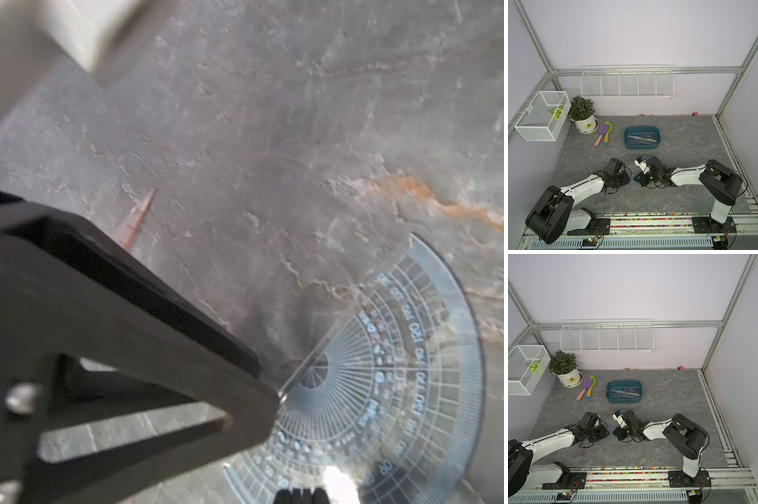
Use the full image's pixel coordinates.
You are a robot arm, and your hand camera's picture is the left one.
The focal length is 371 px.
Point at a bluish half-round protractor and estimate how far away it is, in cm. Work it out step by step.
Location: (410, 381)
Edge pixels: (308, 356), (464, 476)
Apparent span = √((464 − 308)² + (476 − 356)²) = 197 px
True span ≈ 5.7 cm
Distance = focal length × true span ÷ apparent span = 371 × 5.7 ÷ 197 = 10.7 cm
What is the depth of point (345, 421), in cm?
11.8
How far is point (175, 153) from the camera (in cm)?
20.6
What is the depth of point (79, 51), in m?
0.072
